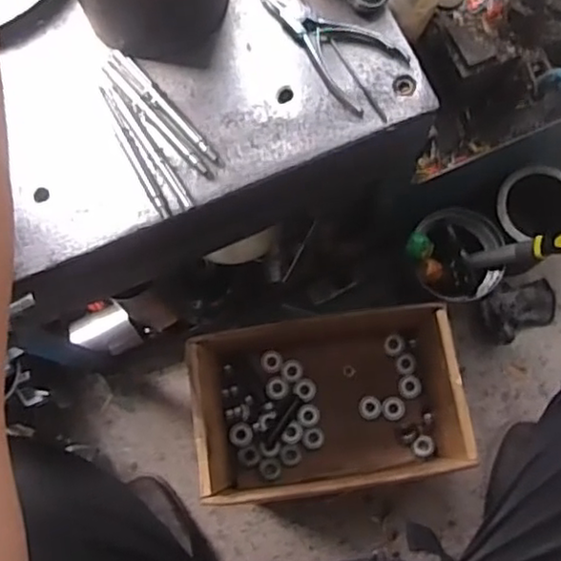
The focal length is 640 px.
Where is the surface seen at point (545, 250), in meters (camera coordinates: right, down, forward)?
(0.297, -0.034, 0.720)

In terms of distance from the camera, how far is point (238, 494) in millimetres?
722

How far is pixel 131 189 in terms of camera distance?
54.4cm

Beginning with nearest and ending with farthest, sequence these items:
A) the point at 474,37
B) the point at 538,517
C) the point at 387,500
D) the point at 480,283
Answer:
the point at 538,517 → the point at 474,37 → the point at 480,283 → the point at 387,500

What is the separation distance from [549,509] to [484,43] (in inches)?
17.83

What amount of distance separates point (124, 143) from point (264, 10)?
179 millimetres

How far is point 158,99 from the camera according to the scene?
557 millimetres

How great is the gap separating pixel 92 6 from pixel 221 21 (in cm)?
11.5

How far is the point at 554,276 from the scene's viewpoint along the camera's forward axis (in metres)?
0.955

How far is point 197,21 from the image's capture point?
21.73 inches

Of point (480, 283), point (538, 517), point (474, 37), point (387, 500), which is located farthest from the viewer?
point (387, 500)

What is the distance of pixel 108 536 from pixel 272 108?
0.372m

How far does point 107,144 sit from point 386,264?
0.475m

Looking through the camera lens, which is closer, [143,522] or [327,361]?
[143,522]

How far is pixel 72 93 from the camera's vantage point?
0.563 m

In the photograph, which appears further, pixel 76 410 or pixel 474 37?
pixel 76 410

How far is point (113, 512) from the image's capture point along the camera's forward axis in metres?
0.501

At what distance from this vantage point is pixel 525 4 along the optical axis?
2.051ft

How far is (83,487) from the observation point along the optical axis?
0.494 meters

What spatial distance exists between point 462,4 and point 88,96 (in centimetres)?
39.6

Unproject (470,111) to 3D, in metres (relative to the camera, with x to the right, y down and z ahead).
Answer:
(0.224, -0.199, 0.757)

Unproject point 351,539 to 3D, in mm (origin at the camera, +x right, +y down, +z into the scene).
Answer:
(100, 363, 902)

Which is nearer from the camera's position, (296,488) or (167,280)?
(296,488)
